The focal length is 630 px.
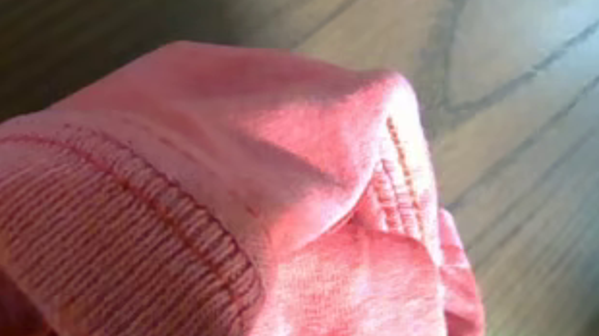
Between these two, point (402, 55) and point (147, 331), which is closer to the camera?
point (147, 331)

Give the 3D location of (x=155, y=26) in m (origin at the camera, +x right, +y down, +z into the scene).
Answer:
(-0.035, -0.035, 0.149)

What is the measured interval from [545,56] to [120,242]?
0.650ft

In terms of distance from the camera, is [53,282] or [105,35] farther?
[105,35]

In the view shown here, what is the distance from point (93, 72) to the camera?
143 millimetres

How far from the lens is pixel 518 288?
247 millimetres

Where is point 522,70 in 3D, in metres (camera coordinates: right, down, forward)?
(0.077, -0.034, 0.227)

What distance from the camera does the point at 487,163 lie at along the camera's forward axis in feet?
0.739

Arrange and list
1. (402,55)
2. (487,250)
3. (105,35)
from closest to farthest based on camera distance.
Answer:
(105,35) → (402,55) → (487,250)

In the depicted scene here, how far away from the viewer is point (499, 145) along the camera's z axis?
22.7 cm

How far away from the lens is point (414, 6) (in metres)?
0.194

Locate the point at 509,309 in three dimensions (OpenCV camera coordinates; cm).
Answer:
(7.8, 5.3, 24.6)

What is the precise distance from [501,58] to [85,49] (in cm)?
14.2

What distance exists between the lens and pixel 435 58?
203mm

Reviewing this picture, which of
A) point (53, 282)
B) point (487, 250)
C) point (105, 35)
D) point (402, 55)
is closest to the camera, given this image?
point (53, 282)

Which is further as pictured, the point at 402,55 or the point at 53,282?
the point at 402,55

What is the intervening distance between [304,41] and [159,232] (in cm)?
10.9

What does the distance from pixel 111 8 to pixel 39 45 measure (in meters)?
0.019

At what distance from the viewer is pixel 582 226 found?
0.863ft

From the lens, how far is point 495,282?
238 mm

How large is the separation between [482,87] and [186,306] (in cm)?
16.7

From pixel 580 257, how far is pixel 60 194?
24.0 centimetres

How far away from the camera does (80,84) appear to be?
141 millimetres
